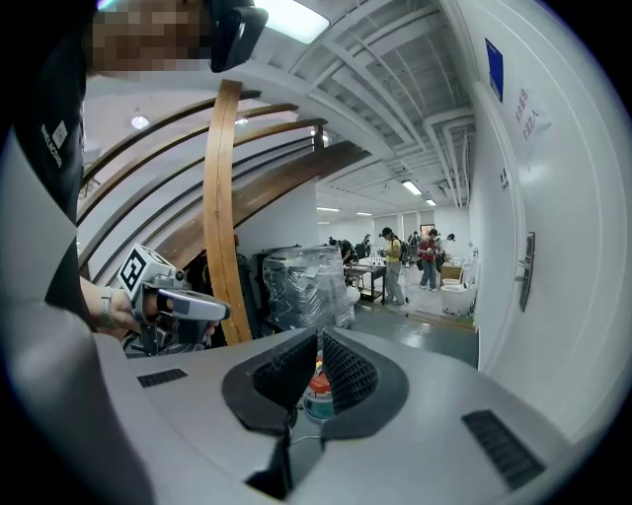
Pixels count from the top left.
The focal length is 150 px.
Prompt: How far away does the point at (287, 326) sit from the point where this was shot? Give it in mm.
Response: Along the camera's viewing axis, the point at (287, 326) is 1355mm out.

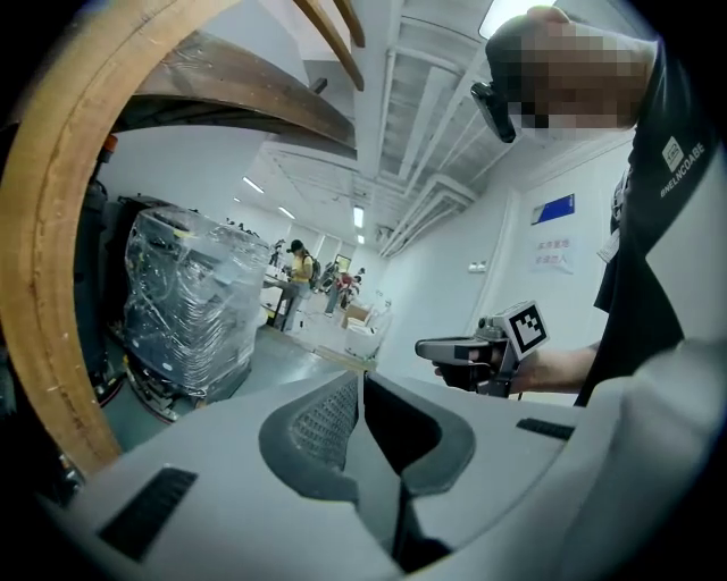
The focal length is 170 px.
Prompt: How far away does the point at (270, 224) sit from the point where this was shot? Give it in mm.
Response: Along the camera's viewing axis, the point at (270, 224) is 4360mm out.

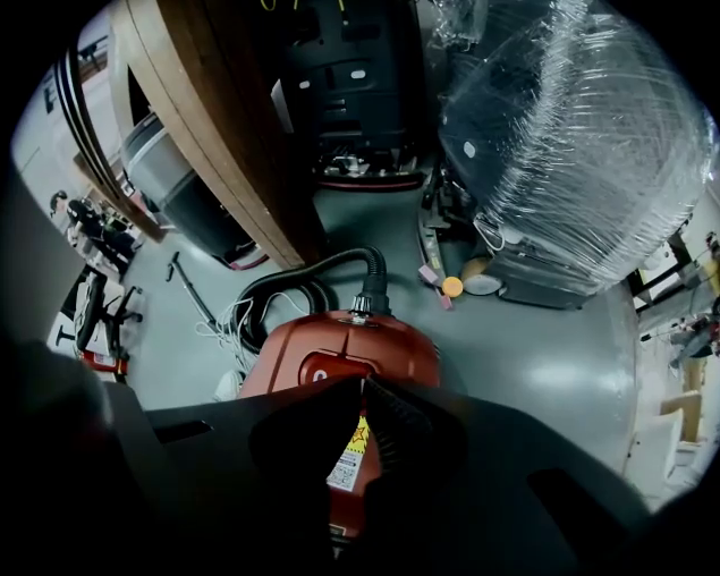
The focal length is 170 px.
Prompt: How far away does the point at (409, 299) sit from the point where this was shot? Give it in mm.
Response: Along the camera's viewing axis, the point at (409, 299) is 597mm out.

